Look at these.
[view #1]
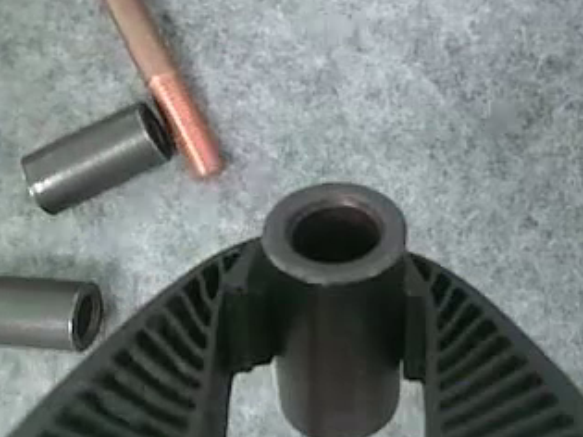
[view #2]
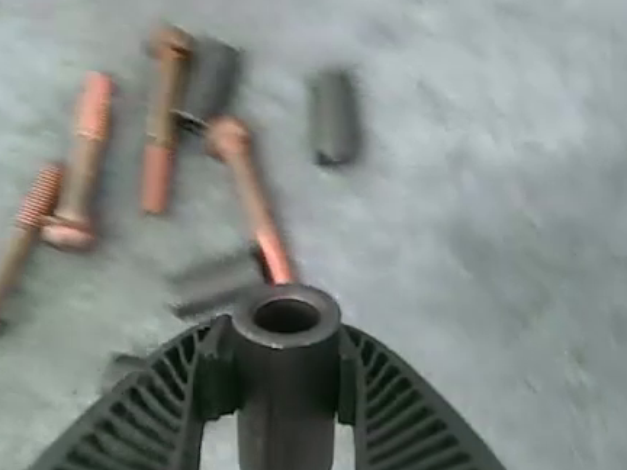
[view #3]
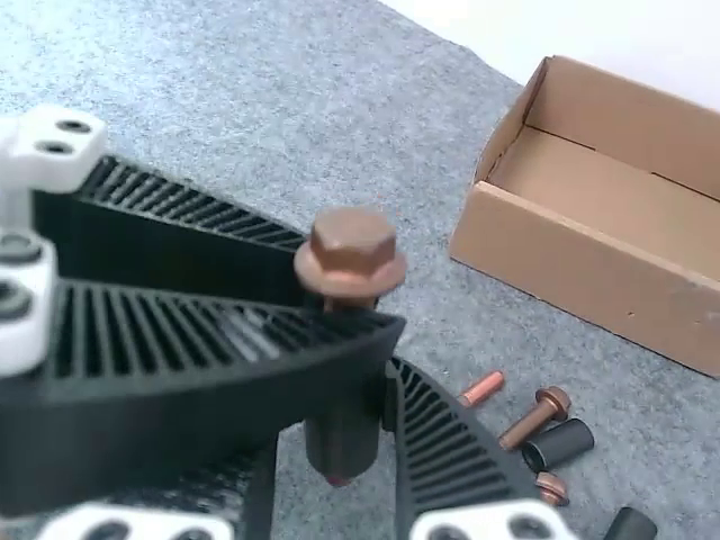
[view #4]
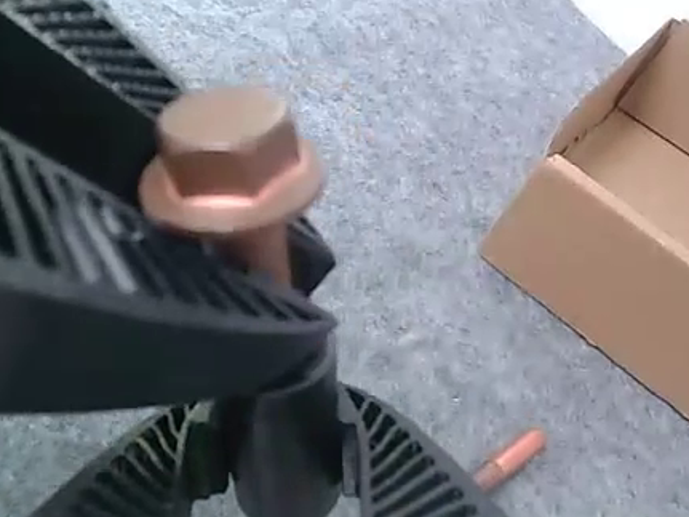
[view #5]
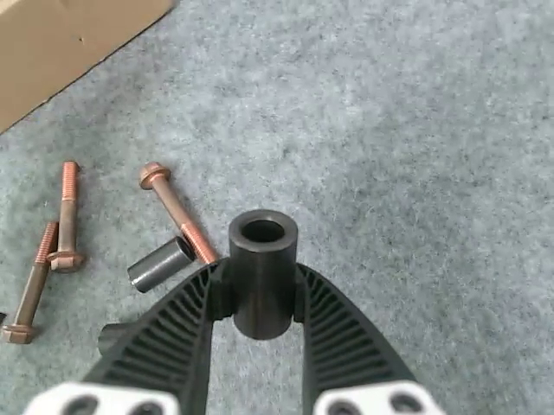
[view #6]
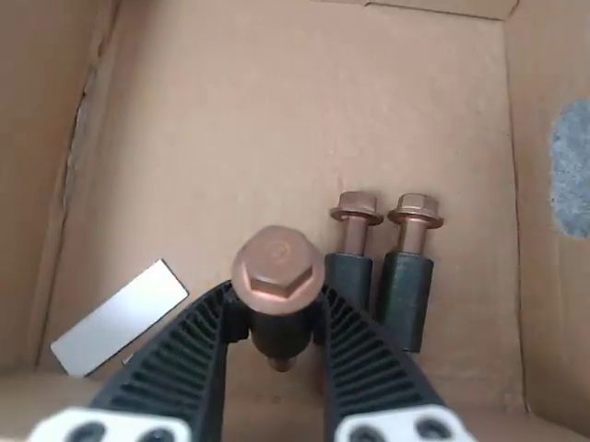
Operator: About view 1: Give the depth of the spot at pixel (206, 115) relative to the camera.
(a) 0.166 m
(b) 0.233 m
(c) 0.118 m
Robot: b
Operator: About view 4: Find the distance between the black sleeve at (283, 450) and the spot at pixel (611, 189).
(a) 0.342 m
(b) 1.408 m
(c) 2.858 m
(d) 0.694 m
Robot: a
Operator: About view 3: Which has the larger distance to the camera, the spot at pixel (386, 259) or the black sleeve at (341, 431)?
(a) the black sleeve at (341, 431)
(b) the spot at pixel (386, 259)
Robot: a
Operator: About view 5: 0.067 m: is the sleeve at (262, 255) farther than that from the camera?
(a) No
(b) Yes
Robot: b
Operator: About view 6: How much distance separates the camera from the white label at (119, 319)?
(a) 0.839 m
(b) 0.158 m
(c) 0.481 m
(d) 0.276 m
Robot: b
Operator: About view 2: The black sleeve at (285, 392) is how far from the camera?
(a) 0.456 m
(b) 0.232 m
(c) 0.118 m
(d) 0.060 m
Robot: c
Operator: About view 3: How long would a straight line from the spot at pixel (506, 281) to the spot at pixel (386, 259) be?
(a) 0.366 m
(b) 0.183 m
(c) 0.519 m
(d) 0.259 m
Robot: d
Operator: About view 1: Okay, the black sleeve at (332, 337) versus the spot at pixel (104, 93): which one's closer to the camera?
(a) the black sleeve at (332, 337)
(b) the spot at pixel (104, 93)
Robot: a
